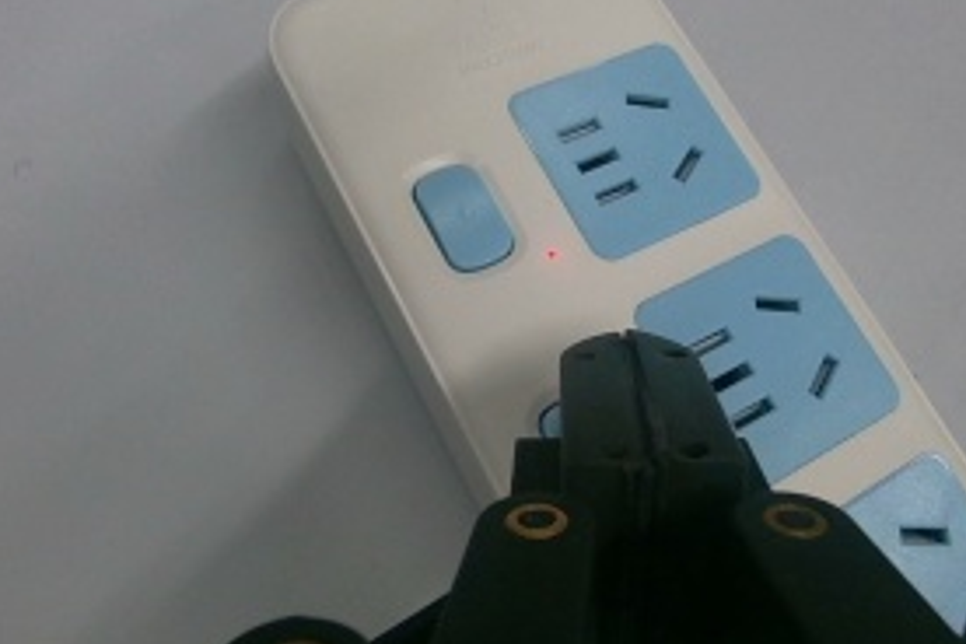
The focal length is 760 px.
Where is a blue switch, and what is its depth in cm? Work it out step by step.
Location: (460, 215)
Opposite edges: (439, 168), (489, 268)
Apparent size = √((489 − 439)² + (268 − 168)²) = 112 px
True size ≈ 1.8 cm
Distance = focal length × true size ÷ apparent size = 760 × 1.8 ÷ 112 = 12.2 cm
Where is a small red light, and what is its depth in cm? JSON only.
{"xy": [554, 253], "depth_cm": 12.0}
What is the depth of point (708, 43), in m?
0.176
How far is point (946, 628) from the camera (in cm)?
5.8
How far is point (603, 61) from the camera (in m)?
0.132
